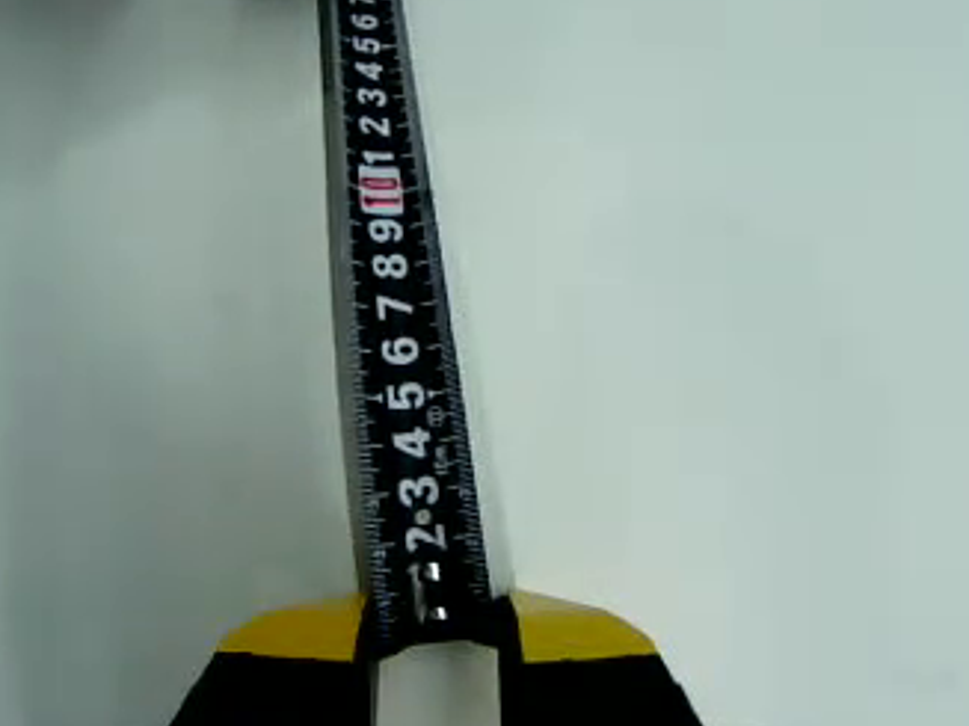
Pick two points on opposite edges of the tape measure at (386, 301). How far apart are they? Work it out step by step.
Actual size ≈ 2.3 cm
Edges: (337, 308), (446, 293)
Apparent size = √((446 − 337)² + (308 − 293)²) = 110 px
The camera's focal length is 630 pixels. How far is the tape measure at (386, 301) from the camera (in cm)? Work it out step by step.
Depth = focal length × actual size / apparent size = 630 × 2.3 / 110 = 13.2 cm
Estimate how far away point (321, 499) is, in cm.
13.3
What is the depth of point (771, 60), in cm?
17.7
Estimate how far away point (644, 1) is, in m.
0.184
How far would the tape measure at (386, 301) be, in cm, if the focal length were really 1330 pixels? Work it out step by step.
Depth = focal length × actual size / apparent size = 1330 × 2.3 / 110 = 27.8 cm
